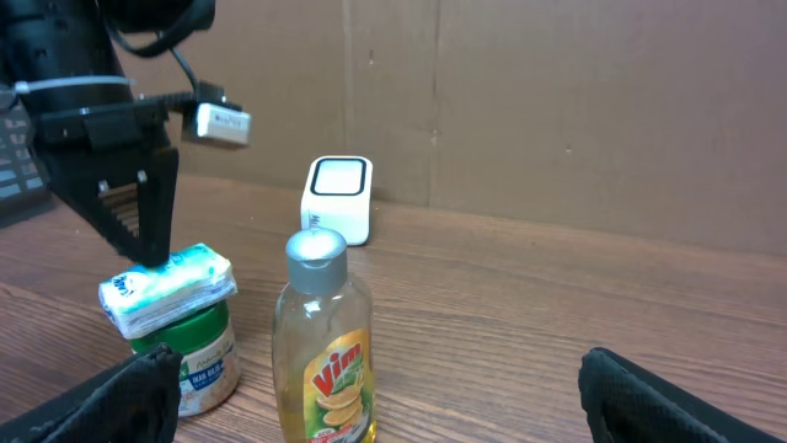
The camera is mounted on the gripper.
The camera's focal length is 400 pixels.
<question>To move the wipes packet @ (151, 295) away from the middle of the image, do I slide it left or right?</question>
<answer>Left.</answer>
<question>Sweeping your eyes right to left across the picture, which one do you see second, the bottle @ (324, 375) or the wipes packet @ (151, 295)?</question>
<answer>The wipes packet.</answer>
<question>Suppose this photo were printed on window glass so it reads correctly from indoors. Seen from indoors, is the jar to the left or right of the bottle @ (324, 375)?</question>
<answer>Left.</answer>
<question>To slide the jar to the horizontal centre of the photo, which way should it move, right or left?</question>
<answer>Right.</answer>
